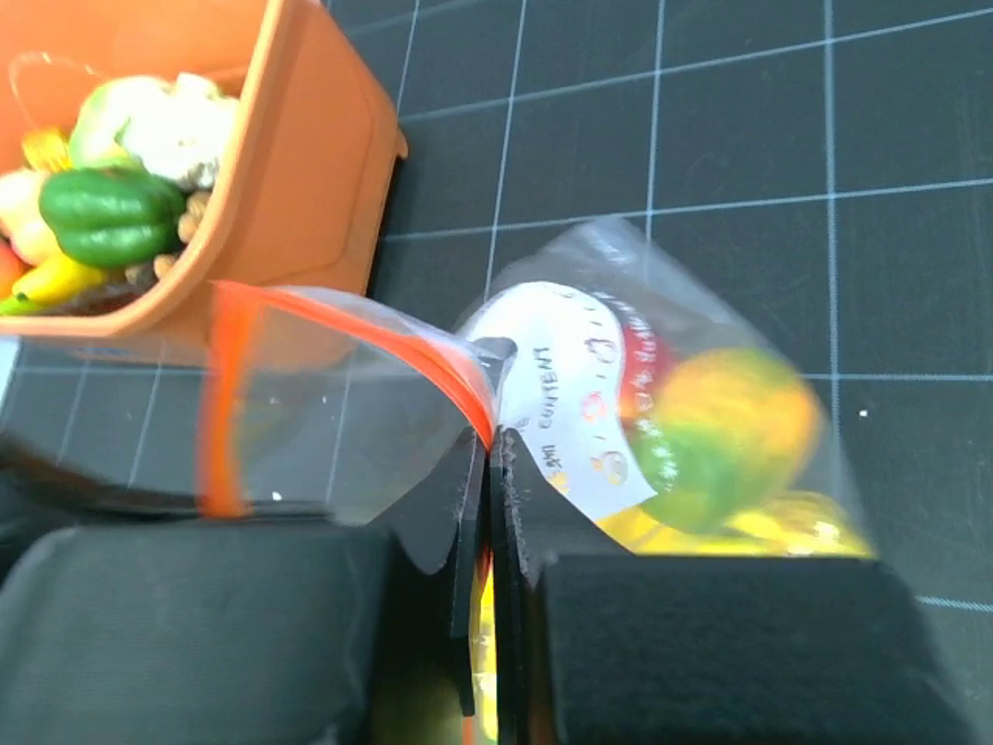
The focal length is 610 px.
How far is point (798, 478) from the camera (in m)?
0.301
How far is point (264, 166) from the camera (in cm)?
32.3
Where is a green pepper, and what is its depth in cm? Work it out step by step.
Location: (112, 218)
Endpoints: (111, 169), (111, 267)
Size in the image = 267 - 169 = 98 px
Actual size ≈ 7.0 cm
Distance = focal length × actual size / size in the image = 610 × 7.0 / 98 = 43.6 cm
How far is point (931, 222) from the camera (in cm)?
32.2
